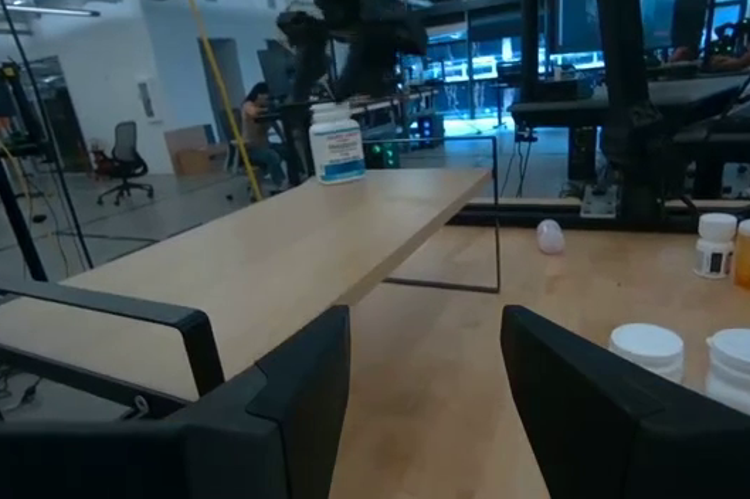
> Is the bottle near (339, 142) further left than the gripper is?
yes
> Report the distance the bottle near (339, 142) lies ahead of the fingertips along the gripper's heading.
approx. 39.1 cm
